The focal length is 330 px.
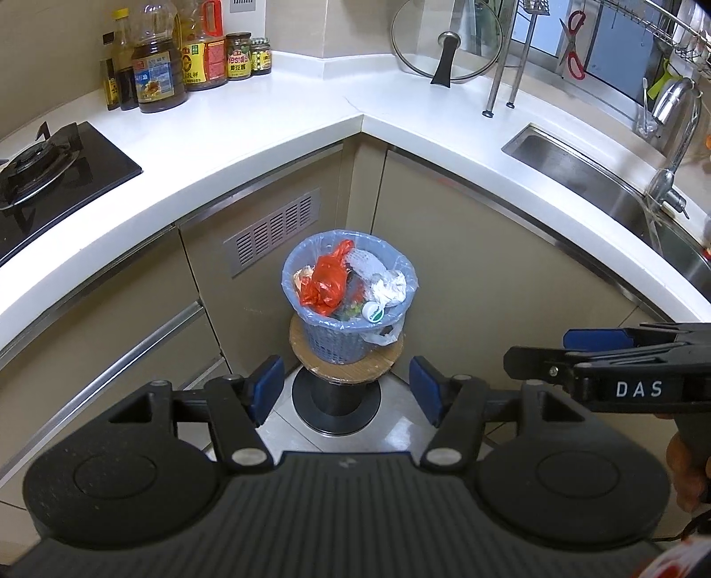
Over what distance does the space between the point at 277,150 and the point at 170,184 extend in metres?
0.164

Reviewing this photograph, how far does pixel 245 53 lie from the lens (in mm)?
652

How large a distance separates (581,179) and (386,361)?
0.702m

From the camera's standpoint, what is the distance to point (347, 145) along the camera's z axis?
61.9cm

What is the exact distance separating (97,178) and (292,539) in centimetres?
52.0

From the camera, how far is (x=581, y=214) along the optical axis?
0.408 metres

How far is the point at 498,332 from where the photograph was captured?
2.098 ft

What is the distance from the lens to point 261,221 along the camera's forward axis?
21.46 inches

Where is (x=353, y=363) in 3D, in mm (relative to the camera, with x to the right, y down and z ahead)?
(15, 180, 714)

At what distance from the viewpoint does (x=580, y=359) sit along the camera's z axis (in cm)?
12.5

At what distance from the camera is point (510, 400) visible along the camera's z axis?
0.086m

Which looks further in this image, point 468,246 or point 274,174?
point 468,246

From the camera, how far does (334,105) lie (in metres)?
0.581

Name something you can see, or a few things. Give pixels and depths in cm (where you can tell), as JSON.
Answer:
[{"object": "red plastic bag", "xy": [325, 282], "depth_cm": 56.4}, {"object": "gas hob", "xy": [39, 169]}, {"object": "white L-shaped countertop", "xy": [248, 133], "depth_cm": 47.3}, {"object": "blue-grey trash basket", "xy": [338, 343], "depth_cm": 62.2}, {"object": "green label", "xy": [372, 311], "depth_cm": 53.0}, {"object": "glass lid", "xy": [445, 45]}]

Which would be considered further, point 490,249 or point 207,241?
point 490,249

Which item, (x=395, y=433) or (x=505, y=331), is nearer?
(x=505, y=331)

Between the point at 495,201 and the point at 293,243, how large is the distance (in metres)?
0.391

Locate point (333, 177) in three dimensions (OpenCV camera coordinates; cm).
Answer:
(-2.8, -20.4, 64.4)
